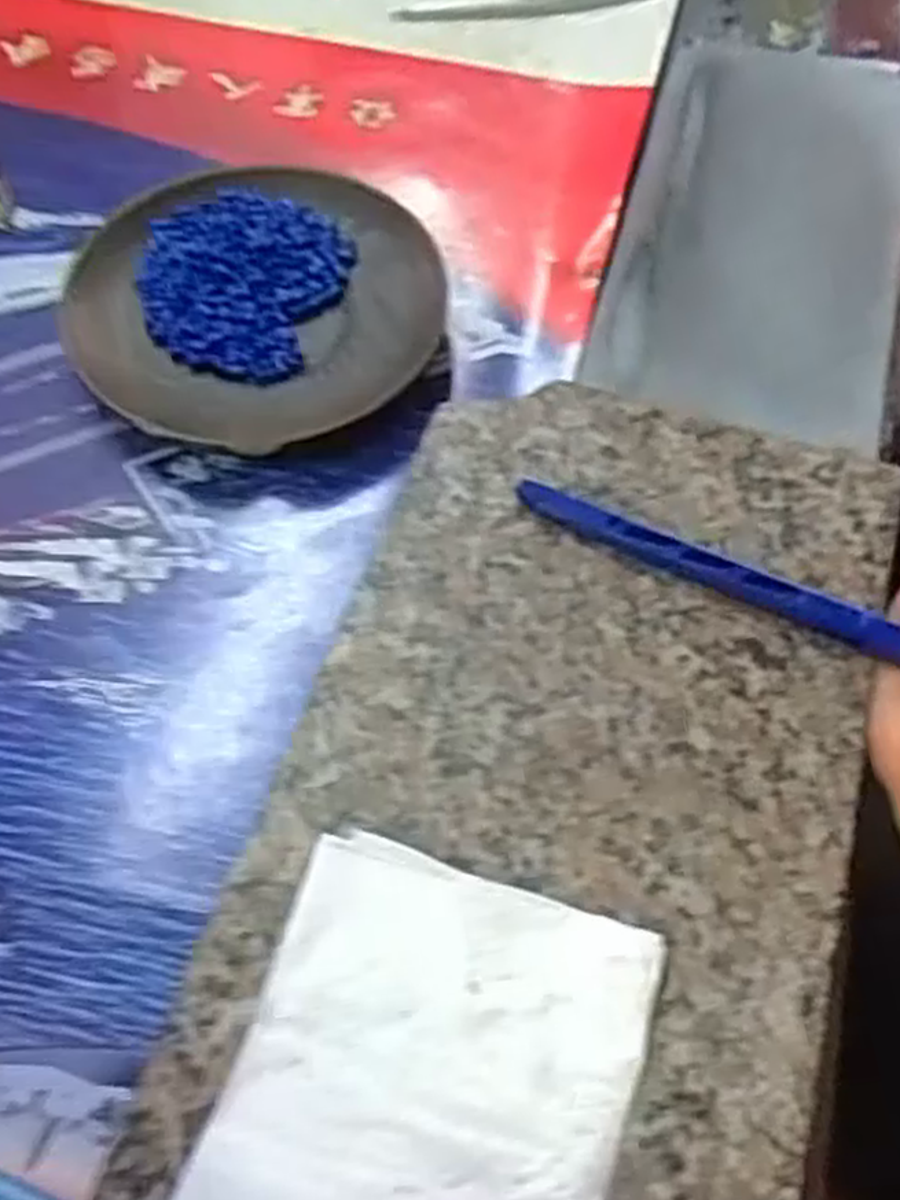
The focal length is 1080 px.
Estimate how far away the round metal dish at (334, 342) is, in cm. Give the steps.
Opposite edges: (57, 311), (447, 311)
Physical span: about 12.2 cm
Apparent span = 447 - 57 = 390 px
Depth = focal length * physical span / apparent span = 1080 * 12.2 / 390 = 33.8 cm
